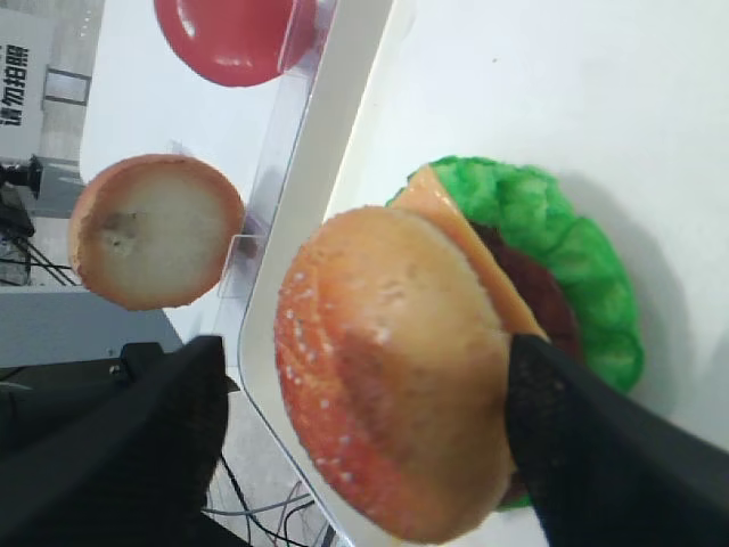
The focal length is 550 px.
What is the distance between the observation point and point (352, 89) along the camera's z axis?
26.9cm

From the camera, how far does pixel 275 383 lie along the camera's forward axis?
0.992 ft

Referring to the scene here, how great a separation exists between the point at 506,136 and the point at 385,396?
0.127 metres

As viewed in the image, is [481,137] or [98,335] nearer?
[481,137]

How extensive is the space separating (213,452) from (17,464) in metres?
0.047

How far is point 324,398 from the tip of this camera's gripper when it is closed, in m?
0.013

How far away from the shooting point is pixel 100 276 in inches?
11.84

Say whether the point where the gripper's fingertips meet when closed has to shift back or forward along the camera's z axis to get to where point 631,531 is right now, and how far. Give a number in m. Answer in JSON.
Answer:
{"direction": "back", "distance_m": 0.052}

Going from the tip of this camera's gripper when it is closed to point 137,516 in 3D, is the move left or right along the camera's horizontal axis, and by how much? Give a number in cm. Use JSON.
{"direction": "left", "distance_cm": 3.2}

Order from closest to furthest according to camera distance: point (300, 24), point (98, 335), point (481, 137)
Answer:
point (481, 137), point (300, 24), point (98, 335)

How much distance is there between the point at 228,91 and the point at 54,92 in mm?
2693

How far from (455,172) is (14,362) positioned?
2.981 feet

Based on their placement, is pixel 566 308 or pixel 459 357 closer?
pixel 459 357

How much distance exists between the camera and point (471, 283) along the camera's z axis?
0.423ft

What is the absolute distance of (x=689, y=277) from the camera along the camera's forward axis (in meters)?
0.163

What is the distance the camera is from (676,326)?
165 millimetres

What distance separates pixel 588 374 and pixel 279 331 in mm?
77

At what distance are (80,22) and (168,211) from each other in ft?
9.475

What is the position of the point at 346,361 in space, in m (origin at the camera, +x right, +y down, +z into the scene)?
(-0.005, 0.024, 0.124)

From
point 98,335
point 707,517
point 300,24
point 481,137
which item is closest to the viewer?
point 707,517

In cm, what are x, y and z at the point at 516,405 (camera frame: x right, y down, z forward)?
(3.1, 3.1, 11.5)

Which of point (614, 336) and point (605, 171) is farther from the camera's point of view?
point (605, 171)

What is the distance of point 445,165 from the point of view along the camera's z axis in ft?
0.655

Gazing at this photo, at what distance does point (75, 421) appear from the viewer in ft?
1.381

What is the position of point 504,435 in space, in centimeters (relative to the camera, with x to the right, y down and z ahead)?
(3.0, 3.9, 12.2)

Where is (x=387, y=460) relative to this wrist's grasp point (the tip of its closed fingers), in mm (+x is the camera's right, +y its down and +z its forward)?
(5, 19, -3)

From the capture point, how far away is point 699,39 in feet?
0.530
